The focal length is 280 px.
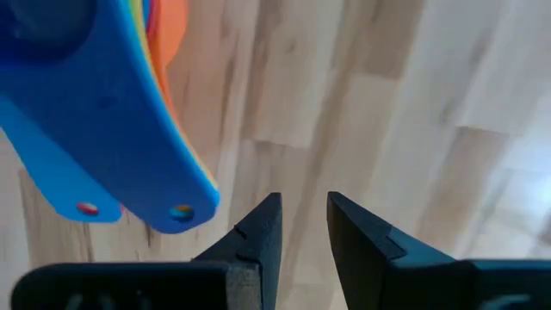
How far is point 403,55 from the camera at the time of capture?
15.9 cm

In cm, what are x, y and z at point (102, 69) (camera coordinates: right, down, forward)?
(-5.8, -2.8, 8.9)

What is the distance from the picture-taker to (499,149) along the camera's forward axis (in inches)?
7.08

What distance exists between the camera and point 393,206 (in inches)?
7.54

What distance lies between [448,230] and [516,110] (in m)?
0.090

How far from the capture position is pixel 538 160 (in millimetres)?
184

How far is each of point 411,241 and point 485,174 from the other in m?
0.159

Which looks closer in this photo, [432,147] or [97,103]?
[97,103]

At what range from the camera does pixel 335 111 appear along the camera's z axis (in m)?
0.168

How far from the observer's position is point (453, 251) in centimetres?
20.6

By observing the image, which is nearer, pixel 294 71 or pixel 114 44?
pixel 114 44

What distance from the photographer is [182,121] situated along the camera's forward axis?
166 millimetres

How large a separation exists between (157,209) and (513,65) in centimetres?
20.9

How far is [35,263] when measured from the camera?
0.644 ft

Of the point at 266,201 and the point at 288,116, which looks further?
the point at 288,116

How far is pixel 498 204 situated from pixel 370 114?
0.384ft

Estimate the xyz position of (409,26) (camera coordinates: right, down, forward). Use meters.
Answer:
(0.071, -0.072, 0.153)
